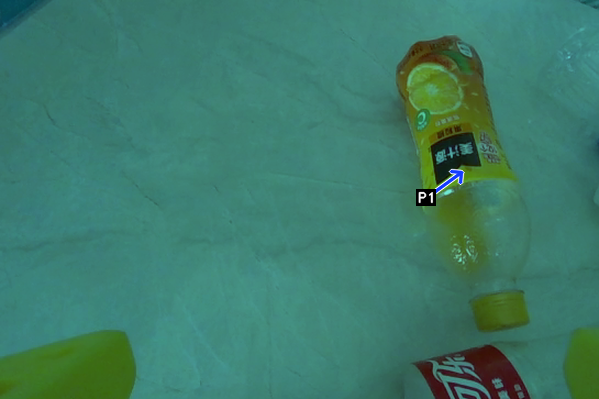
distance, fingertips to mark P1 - 0.19 m
